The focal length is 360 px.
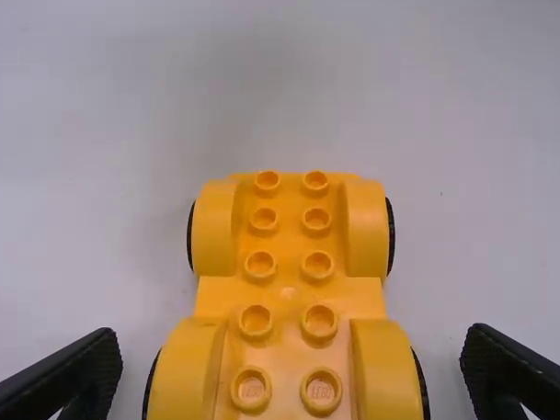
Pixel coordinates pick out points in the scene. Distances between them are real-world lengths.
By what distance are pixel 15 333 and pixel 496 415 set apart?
140mm

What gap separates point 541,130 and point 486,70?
0.182 feet

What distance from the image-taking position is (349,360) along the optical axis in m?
0.09

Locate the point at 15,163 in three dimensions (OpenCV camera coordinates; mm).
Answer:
(-122, -22, 168)

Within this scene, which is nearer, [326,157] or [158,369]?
[158,369]

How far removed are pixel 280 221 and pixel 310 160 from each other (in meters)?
0.06

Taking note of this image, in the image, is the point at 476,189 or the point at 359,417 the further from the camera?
the point at 476,189

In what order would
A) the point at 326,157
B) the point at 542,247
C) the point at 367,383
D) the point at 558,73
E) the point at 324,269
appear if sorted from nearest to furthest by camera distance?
the point at 367,383 < the point at 324,269 < the point at 542,247 < the point at 326,157 < the point at 558,73

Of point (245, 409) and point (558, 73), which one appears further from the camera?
point (558, 73)

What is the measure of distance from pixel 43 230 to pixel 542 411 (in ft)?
0.54

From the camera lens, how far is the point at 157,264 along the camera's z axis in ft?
0.43

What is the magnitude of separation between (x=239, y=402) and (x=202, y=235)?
44mm

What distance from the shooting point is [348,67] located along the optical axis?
209 mm

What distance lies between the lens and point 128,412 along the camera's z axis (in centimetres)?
10.0

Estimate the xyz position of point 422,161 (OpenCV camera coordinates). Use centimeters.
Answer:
(6.3, -2.2, 15.8)

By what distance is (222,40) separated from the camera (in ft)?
0.77

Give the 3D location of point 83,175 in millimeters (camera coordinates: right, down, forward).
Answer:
(-87, -15, 161)

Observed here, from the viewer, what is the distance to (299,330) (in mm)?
90

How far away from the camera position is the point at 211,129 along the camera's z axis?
0.18 metres

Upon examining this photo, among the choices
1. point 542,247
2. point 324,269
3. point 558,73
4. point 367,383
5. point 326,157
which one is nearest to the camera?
point 367,383

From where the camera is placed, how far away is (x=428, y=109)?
0.18 metres

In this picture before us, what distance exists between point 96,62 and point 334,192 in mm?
189

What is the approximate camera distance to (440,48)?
22.1 cm
